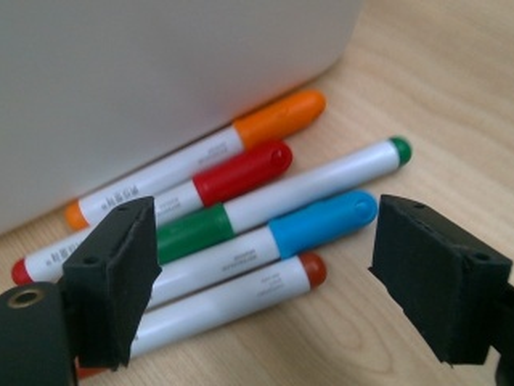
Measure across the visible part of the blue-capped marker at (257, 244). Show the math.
Physical size ≈ 1.4 cm
Opposite edges: (252, 230), (265, 262)
Apparent size = √((265 − 252)² + (262 − 230)²) = 35 px
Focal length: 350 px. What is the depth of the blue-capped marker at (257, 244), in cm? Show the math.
Distance from the camera = focal length × physical size ÷ apparent size = 350 × 1.4 ÷ 35 = 14.0 cm
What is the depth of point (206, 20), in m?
0.108
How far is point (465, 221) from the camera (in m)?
0.155
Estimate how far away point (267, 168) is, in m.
0.157
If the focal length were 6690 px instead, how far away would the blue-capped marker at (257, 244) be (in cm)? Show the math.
Distance from the camera = focal length × physical size ÷ apparent size = 6690 × 1.4 ÷ 35 = 267.6 cm
